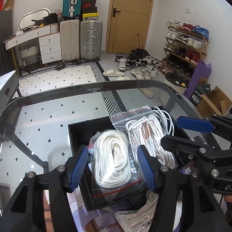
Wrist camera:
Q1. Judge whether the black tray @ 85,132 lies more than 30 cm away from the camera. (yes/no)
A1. No.

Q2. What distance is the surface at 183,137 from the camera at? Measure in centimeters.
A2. Depth: 15.6 cm.

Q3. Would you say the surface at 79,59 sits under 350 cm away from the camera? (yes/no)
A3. Yes.

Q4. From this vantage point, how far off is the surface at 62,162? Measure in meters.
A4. Approximately 0.541 m.

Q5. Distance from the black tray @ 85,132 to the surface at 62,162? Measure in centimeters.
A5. Estimated: 52.3 cm.

